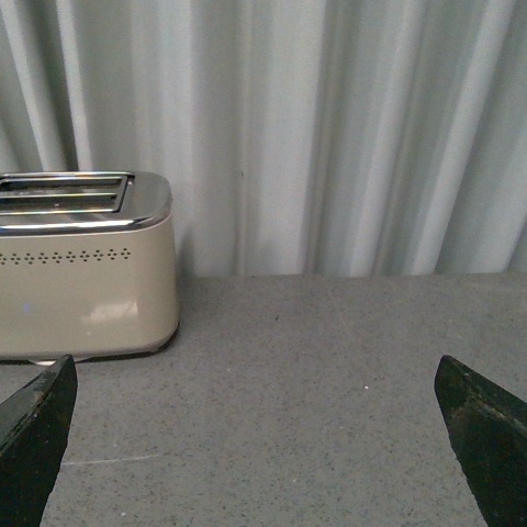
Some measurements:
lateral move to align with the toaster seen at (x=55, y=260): 163 mm left.
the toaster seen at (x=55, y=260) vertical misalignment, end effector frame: 140 mm down.
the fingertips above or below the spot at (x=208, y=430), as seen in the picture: Above.
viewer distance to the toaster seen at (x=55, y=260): 432 mm.
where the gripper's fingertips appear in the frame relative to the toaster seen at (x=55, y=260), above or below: Below.
